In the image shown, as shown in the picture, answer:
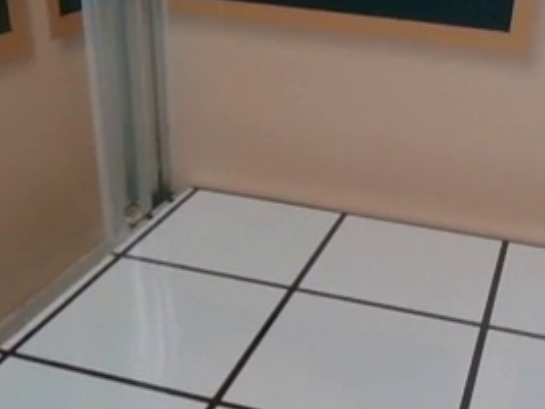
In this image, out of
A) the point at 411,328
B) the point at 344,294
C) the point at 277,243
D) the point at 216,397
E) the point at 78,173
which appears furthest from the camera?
the point at 78,173

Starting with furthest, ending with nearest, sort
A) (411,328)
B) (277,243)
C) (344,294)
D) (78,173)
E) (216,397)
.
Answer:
(78,173)
(277,243)
(344,294)
(411,328)
(216,397)

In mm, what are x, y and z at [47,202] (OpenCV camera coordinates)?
(-130, 0, 485)

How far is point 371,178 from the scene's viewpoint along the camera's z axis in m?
0.52

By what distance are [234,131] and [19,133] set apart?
14.3 cm

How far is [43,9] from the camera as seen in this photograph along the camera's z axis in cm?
47.2

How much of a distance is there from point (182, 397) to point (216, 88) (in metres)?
0.26

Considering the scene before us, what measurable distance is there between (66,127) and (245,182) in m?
0.12

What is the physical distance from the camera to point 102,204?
52.7 centimetres

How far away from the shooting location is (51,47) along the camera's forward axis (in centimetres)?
48.2

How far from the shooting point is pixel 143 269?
0.43 m

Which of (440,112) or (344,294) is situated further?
(440,112)

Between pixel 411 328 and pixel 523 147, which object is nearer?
pixel 411 328

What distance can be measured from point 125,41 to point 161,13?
1.23 inches

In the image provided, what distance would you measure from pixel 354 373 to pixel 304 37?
9.28 inches

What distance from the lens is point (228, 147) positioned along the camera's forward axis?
1.803 ft

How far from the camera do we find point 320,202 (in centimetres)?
54.0

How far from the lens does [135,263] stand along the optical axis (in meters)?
0.44

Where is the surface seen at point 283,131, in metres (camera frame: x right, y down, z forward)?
(0.008, -0.046, 0.531)

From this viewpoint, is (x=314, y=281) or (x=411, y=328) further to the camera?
(x=314, y=281)

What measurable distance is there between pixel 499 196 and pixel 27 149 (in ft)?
0.91

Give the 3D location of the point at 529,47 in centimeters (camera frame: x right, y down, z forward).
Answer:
(14.7, -8.9, 45.9)

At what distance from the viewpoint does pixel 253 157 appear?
54.5cm
